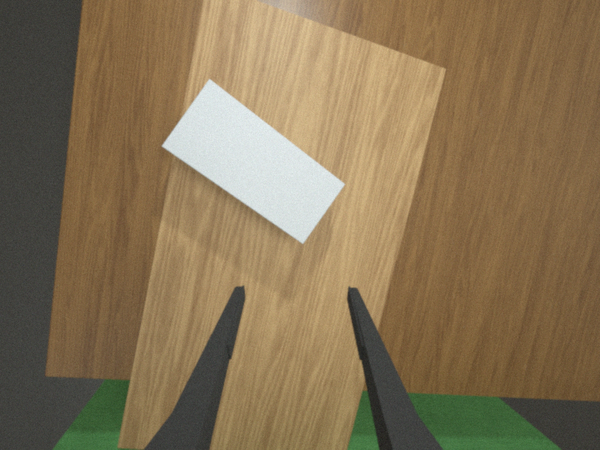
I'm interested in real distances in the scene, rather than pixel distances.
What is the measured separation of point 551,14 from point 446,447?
855 millimetres

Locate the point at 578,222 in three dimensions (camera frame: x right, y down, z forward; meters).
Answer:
(0.519, -0.004, 0.545)

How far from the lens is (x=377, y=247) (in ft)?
1.573

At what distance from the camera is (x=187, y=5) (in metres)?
0.390

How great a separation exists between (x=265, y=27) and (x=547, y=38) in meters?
0.469

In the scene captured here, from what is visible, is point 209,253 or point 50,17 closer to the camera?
point 209,253

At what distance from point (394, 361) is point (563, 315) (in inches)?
13.94

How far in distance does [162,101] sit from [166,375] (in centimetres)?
39.9

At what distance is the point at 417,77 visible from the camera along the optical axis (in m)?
0.457

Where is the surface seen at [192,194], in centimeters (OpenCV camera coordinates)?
(-15.5, -4.4, 41.9)

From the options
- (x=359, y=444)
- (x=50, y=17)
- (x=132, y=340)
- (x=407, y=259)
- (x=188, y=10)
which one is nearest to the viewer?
(x=188, y=10)

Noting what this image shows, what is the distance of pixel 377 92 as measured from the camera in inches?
17.67

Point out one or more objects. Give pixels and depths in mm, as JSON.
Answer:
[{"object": "box", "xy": [253, 162], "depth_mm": 356}]

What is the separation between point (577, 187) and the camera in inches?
21.09

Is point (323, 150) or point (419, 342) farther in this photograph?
point (419, 342)

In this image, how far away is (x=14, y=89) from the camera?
1106 millimetres

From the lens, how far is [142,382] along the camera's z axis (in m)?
0.439

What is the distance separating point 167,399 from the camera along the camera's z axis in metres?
0.449
